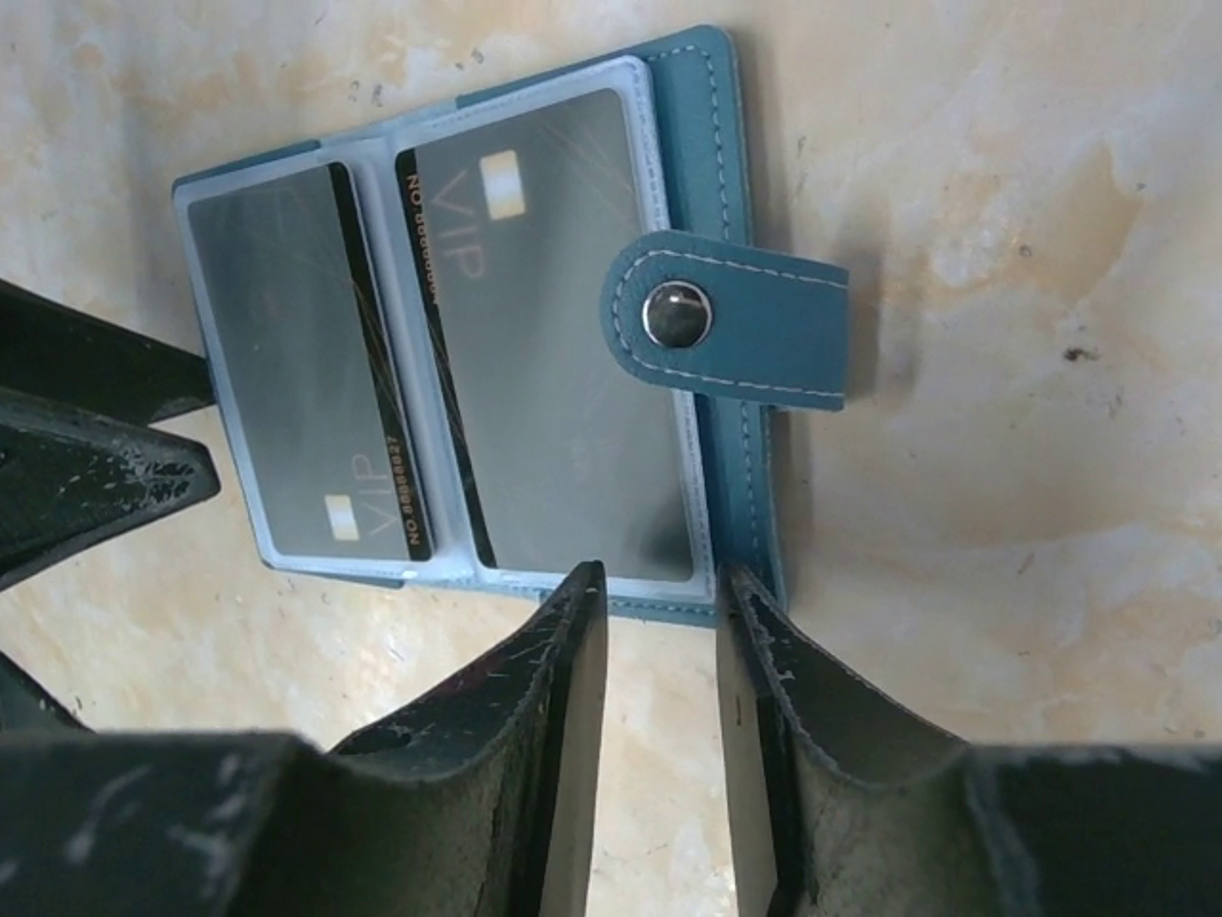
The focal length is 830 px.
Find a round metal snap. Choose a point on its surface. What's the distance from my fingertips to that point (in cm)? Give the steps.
Where the fingertips would meet: pixel (661, 578), depth ≈ 14.9 cm
Round metal snap: pixel (674, 314), depth ≈ 12.2 cm
Ahead = object depth − fingertip depth = 12.2 − 14.9 = -2.7 cm
Right of the fingertips ≈ 0.3 cm
Down from the fingertips ≈ -4.3 cm
Total distance = √(ahead² + right² + down²) = √((-2.7)² + 0.3² + (-4.3)²) = 5.1 cm
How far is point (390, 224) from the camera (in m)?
0.16
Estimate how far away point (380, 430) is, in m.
0.18
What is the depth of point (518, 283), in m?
0.15
